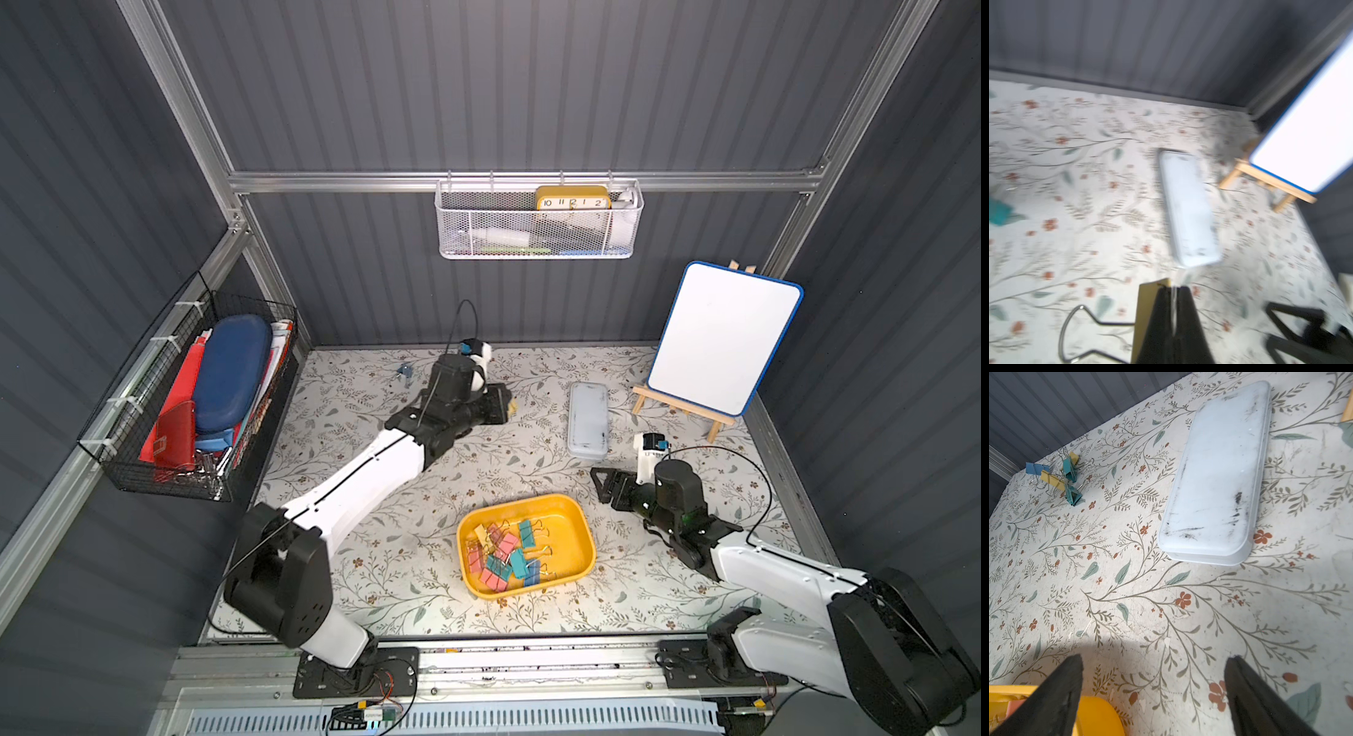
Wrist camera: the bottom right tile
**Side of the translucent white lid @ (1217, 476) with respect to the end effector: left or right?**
Right.

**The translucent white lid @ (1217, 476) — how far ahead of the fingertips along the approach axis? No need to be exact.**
15 cm.

